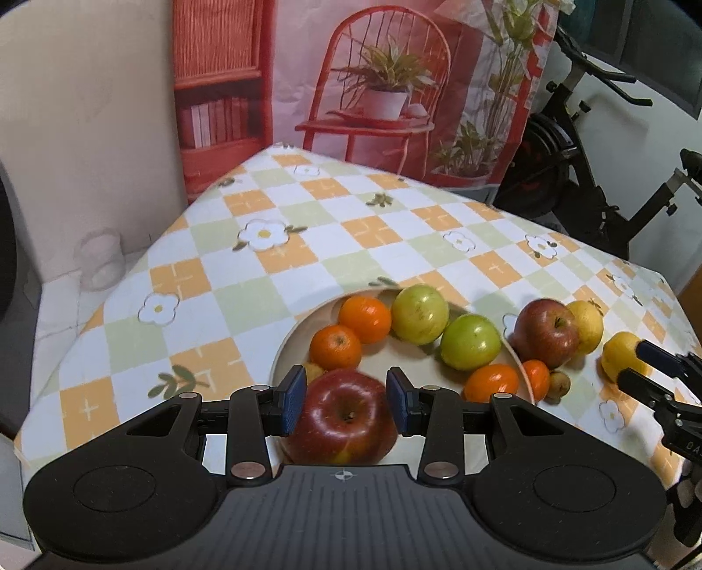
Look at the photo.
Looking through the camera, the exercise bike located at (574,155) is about ninety-nine centimetres away.
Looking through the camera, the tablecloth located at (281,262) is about thirty-two centimetres away.
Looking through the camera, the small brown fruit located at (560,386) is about twenty-three centimetres away.
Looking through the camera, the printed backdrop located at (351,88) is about seventy centimetres away.
